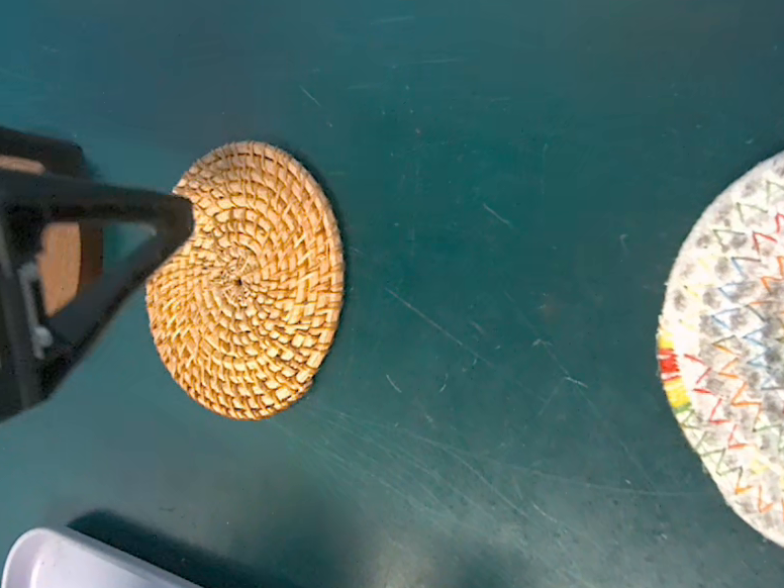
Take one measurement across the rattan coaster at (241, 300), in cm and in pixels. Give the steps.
Physical size ≈ 10.5 cm
Edge pixels: (211, 410), (285, 153)
Size in the image = √((285 - 211)² + (410 - 153)²) = 267 px
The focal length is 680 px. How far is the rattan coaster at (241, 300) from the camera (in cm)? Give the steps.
Depth = focal length · physical size / size in the image = 680 · 10.5 / 267 = 26.7 cm
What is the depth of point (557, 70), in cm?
22.3
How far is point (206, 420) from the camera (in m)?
0.293
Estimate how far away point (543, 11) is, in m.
0.226
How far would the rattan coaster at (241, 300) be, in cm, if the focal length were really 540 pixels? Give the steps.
Depth = focal length · physical size / size in the image = 540 · 10.5 / 267 = 21.2 cm
